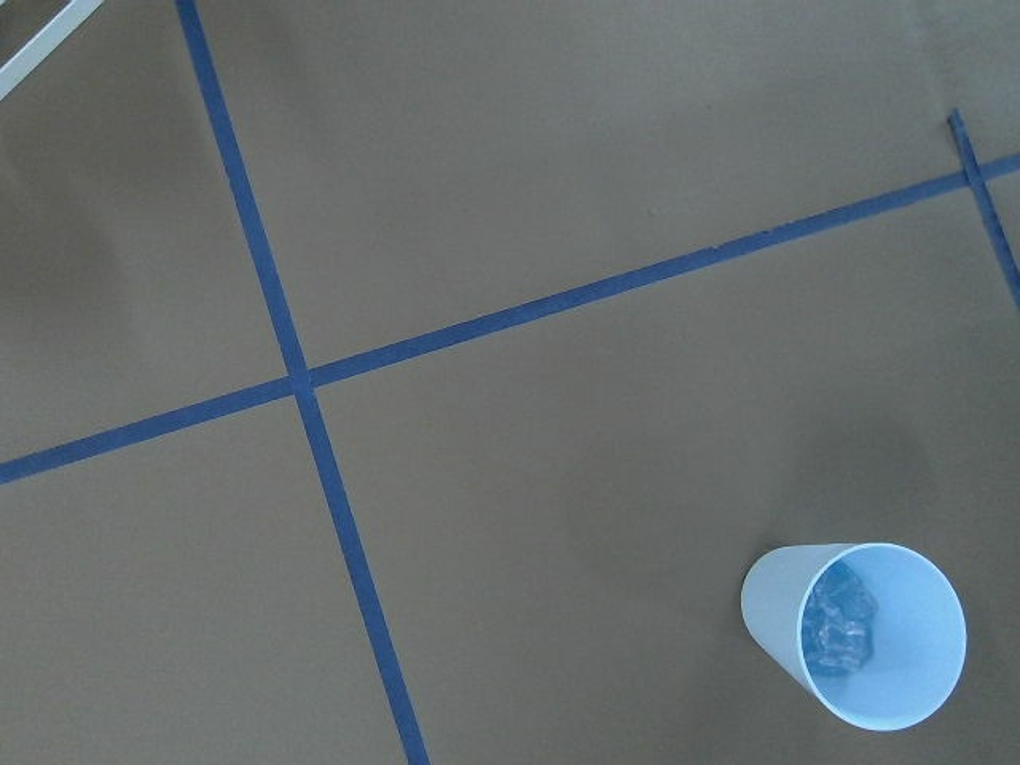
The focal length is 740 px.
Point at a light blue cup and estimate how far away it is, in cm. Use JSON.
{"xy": [909, 678], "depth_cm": 33.0}
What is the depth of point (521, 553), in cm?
38.1
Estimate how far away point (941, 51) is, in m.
0.436
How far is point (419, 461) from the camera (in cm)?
38.0
